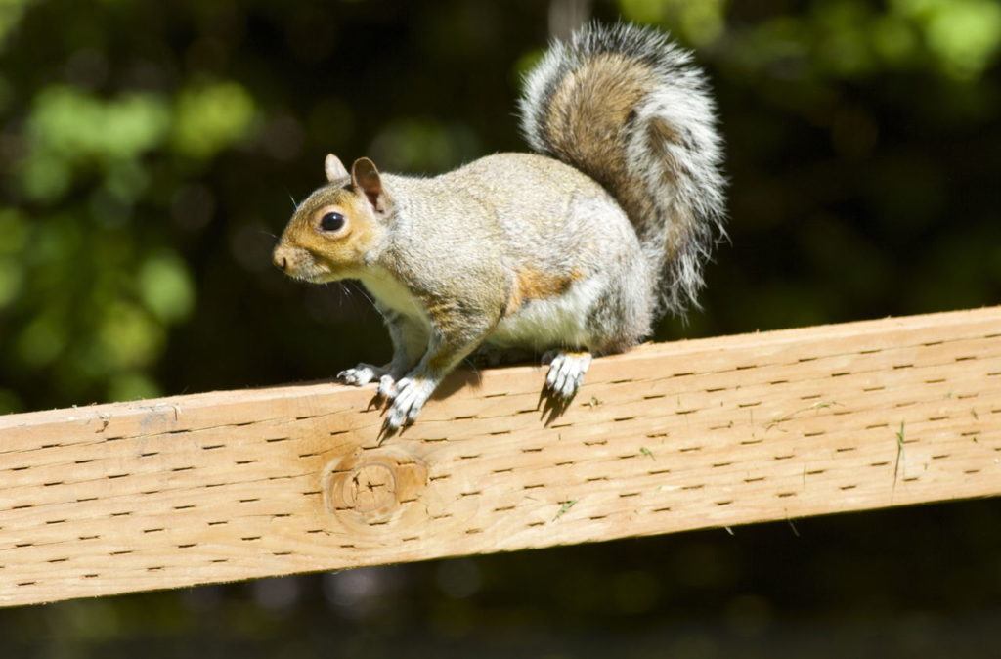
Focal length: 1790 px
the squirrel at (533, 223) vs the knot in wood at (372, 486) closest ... the knot in wood
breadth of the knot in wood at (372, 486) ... 1.7 inches
